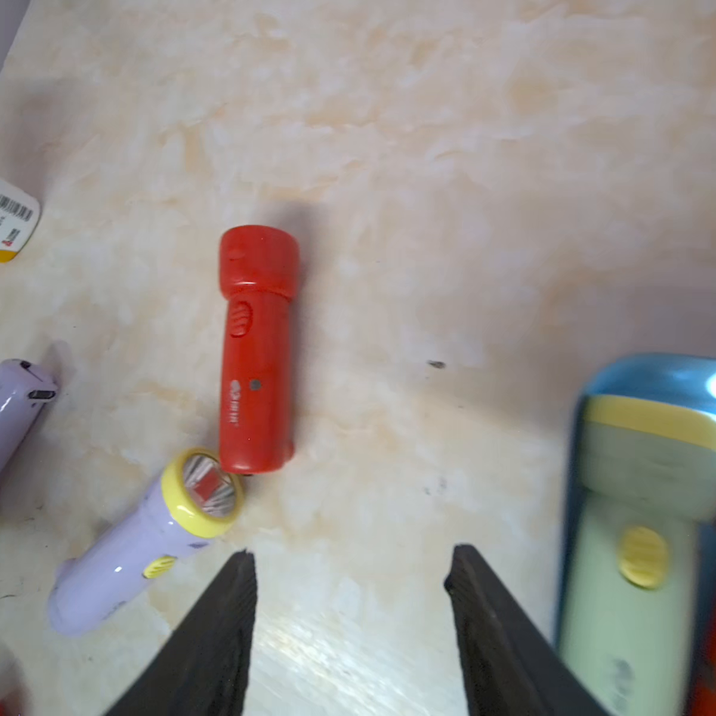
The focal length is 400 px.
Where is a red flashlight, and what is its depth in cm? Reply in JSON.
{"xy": [256, 354], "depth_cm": 21.4}
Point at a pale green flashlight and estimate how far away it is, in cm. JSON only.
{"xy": [644, 546], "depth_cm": 13.4}
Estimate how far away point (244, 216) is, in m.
0.28
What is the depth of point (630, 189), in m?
0.20
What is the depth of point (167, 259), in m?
0.30
